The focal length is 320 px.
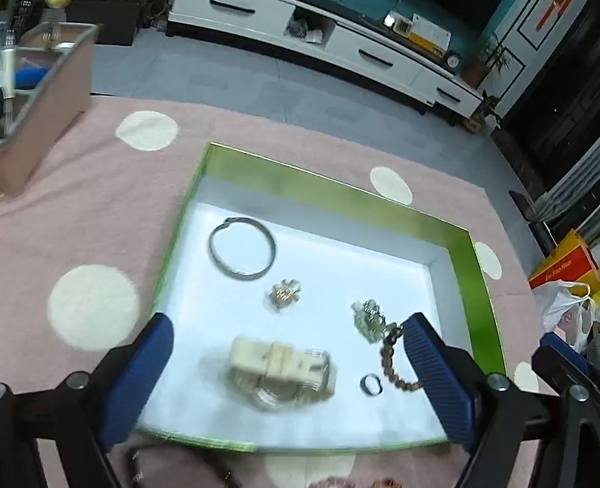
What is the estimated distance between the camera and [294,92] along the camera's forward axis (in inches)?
55.27

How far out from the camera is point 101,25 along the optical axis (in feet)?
3.273

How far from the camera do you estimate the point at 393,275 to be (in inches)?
13.05

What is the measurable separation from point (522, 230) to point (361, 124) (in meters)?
1.215

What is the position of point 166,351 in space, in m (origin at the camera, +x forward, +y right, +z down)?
(0.103, -0.047, 0.039)

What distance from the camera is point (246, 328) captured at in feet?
0.781

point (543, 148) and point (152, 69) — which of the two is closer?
point (152, 69)

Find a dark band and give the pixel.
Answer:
[183,485]

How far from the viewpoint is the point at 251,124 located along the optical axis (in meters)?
0.375

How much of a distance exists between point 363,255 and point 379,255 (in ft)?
0.073

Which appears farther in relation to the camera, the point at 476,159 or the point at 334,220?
the point at 476,159

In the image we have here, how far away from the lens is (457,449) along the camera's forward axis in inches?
9.49

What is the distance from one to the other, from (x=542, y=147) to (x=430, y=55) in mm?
1472

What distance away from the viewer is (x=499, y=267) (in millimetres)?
444

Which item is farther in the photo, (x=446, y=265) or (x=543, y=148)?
(x=543, y=148)

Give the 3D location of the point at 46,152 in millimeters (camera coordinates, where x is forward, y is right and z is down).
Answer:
(237, -252, -88)

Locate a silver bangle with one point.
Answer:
[242, 250]

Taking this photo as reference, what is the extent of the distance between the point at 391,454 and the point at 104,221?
31.1 cm

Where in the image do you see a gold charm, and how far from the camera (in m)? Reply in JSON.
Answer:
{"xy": [286, 295], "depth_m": 0.253}

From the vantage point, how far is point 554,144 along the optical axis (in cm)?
206.4

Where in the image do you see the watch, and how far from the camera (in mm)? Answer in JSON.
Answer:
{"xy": [282, 370], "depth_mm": 173}
